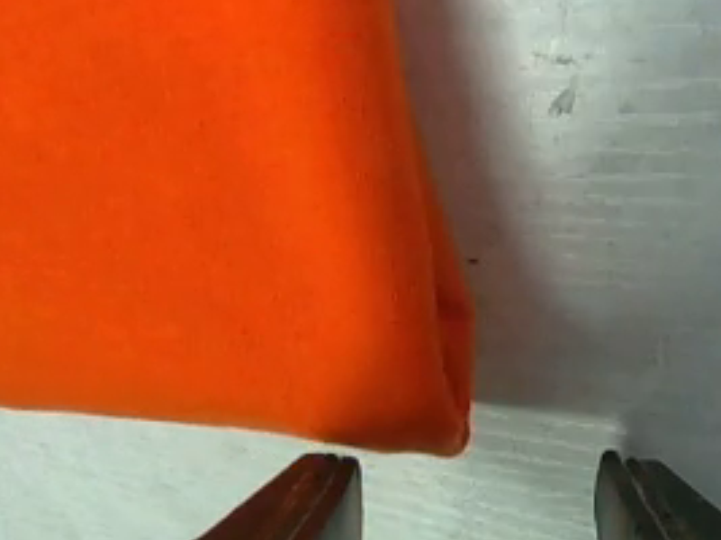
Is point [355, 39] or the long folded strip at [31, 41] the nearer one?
point [355, 39]
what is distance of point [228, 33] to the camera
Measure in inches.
5.1 inches
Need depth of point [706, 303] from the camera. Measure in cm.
12.6 centimetres
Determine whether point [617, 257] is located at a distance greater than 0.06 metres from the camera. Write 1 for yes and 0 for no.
1
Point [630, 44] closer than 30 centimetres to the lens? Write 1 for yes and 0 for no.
1
